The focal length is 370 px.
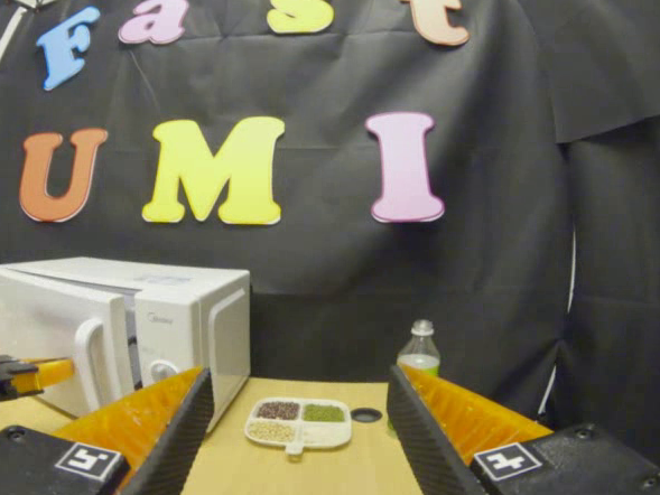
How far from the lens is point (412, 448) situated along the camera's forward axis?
112 millimetres

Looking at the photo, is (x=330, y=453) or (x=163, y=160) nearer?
(x=330, y=453)

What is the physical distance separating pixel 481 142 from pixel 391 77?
0.931ft

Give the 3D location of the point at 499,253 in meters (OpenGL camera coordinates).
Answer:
(0.389, -0.020, -0.755)

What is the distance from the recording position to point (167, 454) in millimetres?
83

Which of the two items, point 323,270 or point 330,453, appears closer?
point 330,453

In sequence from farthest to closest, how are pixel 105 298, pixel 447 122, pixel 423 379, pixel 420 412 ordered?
1. pixel 447 122
2. pixel 105 298
3. pixel 423 379
4. pixel 420 412

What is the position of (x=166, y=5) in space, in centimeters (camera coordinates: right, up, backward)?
(-47.8, 84.7, -76.7)

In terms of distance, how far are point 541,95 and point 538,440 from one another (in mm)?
977

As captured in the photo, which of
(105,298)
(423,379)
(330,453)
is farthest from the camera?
(330,453)

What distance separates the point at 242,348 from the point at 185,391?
0.523 m

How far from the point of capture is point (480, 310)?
0.757 metres

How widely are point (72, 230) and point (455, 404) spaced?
0.978 m

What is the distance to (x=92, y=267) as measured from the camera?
55.7 cm

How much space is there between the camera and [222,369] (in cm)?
49.3

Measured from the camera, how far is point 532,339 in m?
0.744

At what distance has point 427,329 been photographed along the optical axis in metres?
0.455

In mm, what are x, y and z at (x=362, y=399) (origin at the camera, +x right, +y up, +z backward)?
(66, -316, -602)

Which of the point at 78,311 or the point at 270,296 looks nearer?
the point at 78,311

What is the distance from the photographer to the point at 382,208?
2.500ft

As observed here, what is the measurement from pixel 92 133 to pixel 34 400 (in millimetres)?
768

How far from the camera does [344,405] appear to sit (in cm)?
55.6

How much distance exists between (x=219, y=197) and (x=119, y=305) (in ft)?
1.601
